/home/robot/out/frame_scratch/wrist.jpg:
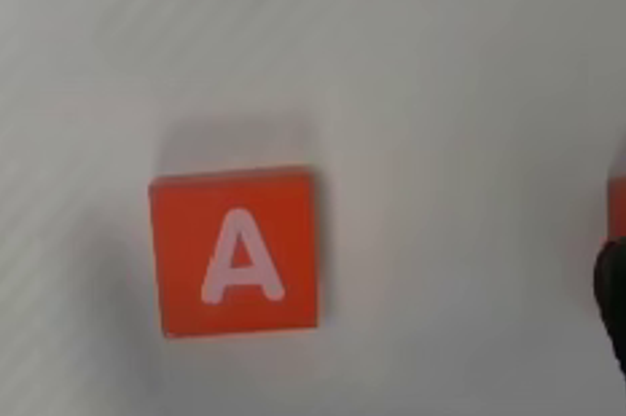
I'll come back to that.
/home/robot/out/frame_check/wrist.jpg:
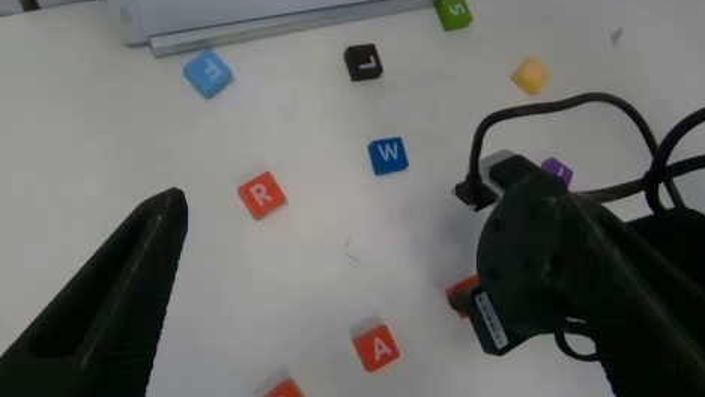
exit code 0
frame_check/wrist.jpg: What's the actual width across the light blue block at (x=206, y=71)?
The light blue block at (x=206, y=71) measures 3.4 cm across.
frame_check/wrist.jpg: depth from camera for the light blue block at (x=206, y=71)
The picture puts the light blue block at (x=206, y=71) at a depth of 41.3 cm.
